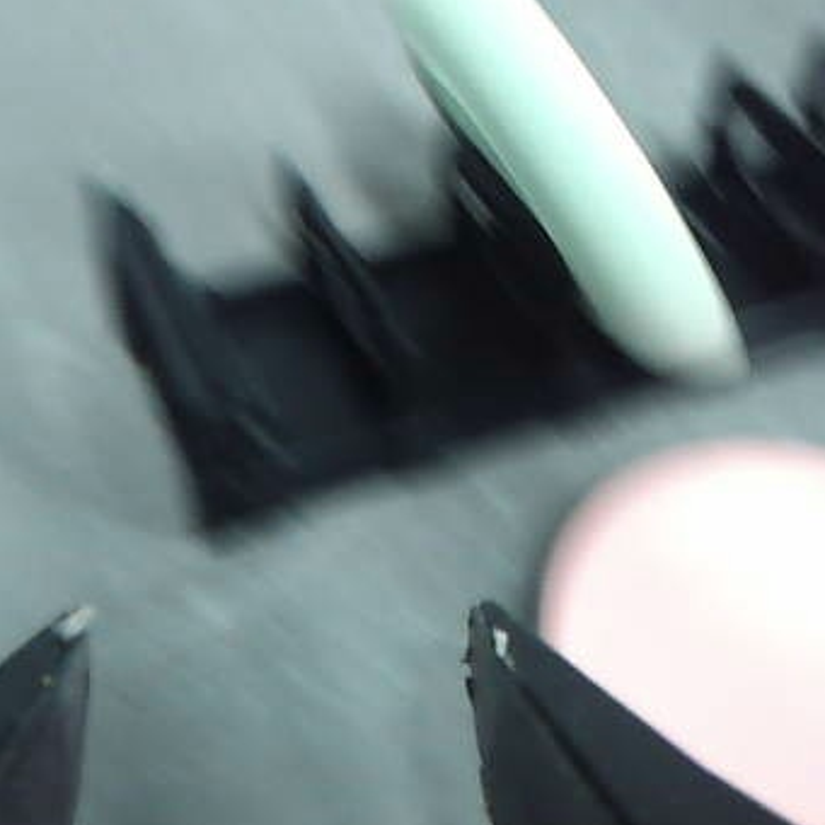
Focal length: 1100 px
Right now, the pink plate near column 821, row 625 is 33cm from the gripper tips.
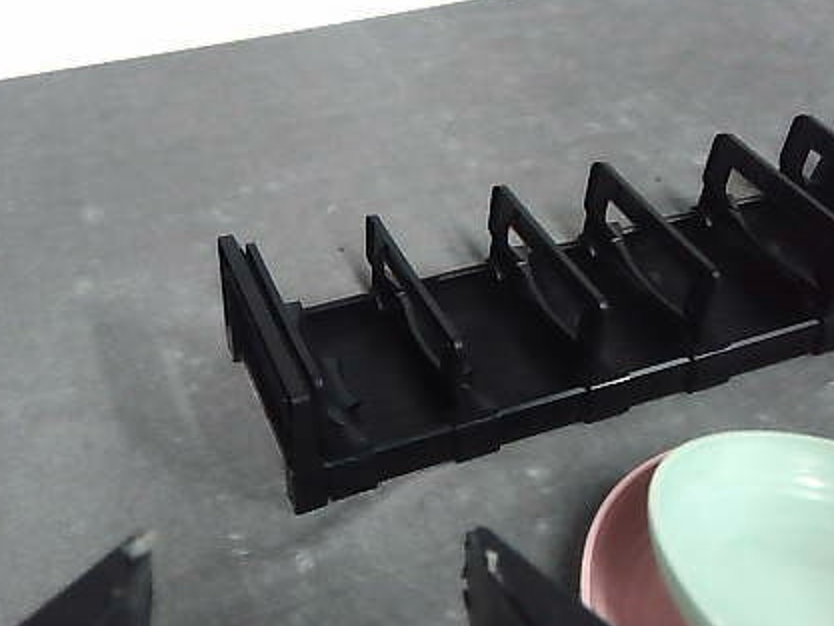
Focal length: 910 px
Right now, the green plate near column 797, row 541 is 33cm from the gripper tips.
